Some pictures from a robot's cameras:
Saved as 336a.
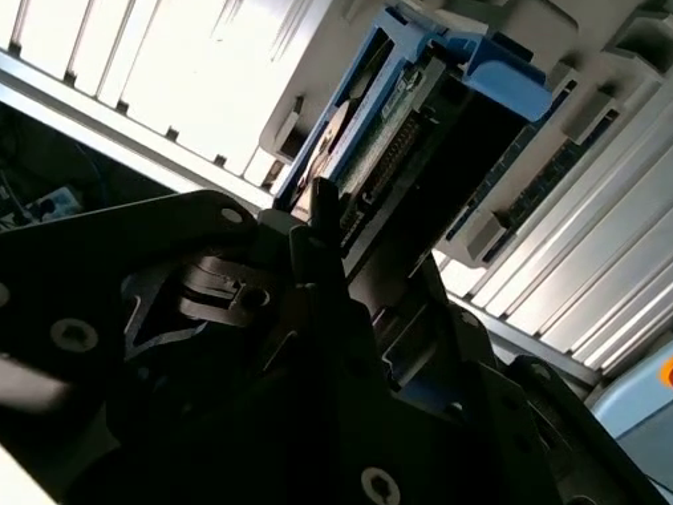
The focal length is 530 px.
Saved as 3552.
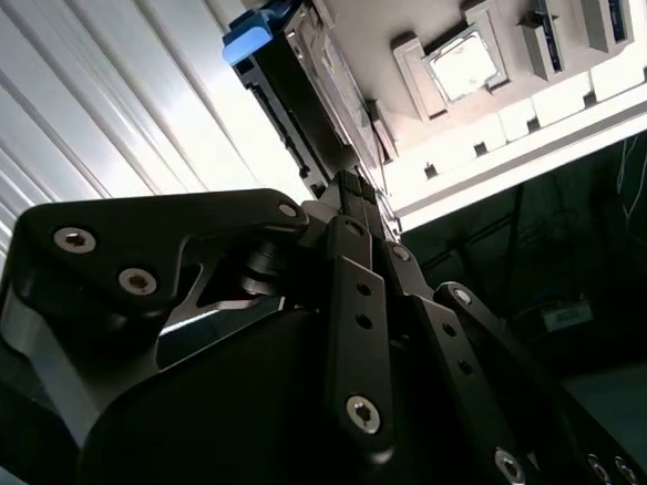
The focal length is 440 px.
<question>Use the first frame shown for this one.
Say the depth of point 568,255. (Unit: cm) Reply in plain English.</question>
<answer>From the lens, point 568,255 is about 44.3 cm away.</answer>
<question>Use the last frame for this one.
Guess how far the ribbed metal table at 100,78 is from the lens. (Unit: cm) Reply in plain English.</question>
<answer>Along the camera's viewing axis, the ribbed metal table at 100,78 is 30.1 cm out.</answer>
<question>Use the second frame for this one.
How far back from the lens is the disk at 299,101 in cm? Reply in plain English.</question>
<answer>The depth of the disk at 299,101 is 15.6 cm.</answer>
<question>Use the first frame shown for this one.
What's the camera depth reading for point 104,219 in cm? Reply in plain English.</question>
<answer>The distance from the camera to point 104,219 comes out to 9.1 cm.</answer>
